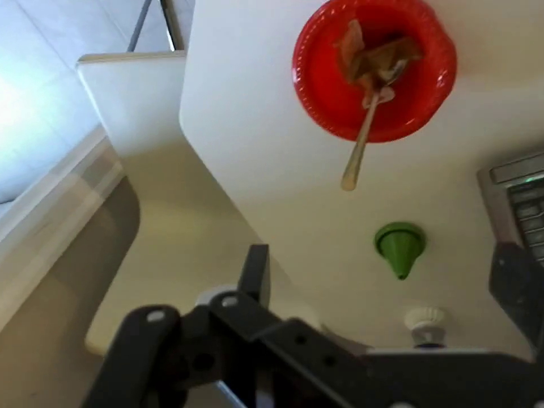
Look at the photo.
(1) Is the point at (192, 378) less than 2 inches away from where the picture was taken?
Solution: no
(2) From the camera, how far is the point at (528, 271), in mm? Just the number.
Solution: 128
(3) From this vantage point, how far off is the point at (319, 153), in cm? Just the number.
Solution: 50.3
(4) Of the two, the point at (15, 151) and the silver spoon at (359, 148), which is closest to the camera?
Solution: silver spoon at (359, 148)
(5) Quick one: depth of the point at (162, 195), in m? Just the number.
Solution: 0.948
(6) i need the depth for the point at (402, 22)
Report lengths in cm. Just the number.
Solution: 36.3
